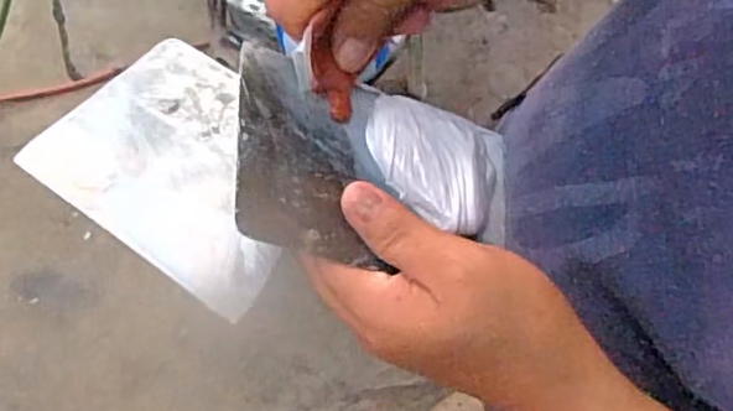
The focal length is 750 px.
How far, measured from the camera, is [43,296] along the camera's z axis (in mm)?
1466

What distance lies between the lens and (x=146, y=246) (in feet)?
1.110

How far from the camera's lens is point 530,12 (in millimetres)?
1680

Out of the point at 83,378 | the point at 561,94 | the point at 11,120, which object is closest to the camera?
the point at 561,94

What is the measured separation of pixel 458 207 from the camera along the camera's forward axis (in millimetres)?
339

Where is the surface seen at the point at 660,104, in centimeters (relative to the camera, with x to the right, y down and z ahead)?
(12.9, -4.4, 32.8)

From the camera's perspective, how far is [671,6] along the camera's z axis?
0.331m

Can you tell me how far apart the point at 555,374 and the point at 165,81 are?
0.768 feet

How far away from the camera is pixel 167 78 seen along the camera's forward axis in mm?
379

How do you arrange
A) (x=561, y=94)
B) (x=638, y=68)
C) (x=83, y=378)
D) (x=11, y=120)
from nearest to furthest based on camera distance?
(x=638, y=68) < (x=561, y=94) < (x=83, y=378) < (x=11, y=120)

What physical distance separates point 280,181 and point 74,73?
151.4 centimetres

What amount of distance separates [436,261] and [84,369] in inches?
50.51

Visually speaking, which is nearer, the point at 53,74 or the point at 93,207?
the point at 93,207

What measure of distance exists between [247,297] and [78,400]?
123.1cm

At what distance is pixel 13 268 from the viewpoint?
1.511m

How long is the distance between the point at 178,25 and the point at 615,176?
1515mm

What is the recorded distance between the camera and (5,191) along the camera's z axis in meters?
1.553

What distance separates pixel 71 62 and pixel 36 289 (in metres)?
0.514

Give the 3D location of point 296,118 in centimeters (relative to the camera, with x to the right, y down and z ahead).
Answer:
(-3.1, -3.9, 33.5)

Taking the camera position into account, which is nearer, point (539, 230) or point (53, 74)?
point (539, 230)

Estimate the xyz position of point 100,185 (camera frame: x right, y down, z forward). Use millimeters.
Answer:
(-125, -10, 353)

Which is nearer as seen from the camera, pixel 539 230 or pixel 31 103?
pixel 539 230

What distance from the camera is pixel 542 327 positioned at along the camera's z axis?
0.301 meters
